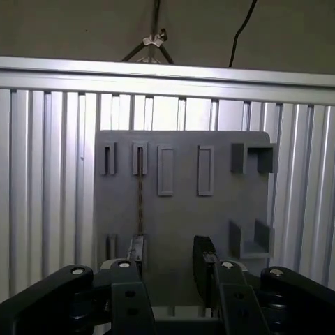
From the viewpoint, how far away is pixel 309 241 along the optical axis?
358 mm

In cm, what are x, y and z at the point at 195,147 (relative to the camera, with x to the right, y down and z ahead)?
(3.2, -2.4, 32.6)

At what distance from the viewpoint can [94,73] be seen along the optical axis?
0.32 m

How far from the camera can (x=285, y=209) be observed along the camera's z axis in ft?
1.16

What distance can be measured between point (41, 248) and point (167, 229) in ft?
0.51

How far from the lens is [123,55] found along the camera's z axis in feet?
3.39

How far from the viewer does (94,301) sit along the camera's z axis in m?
0.10

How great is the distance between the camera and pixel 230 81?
0.34 meters

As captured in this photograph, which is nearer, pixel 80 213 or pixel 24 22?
pixel 80 213

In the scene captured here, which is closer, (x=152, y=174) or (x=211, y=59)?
(x=152, y=174)

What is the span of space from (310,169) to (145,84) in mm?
227

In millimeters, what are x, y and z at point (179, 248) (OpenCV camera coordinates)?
(14, 98, 334)

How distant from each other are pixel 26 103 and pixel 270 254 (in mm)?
324

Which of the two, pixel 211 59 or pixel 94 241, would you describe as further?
pixel 211 59

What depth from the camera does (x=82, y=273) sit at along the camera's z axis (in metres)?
0.10

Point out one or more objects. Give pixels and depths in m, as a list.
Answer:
- grey tray [217, 210]: 0.335 m

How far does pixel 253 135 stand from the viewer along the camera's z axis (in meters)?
0.33

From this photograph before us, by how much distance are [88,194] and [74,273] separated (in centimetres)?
23.1
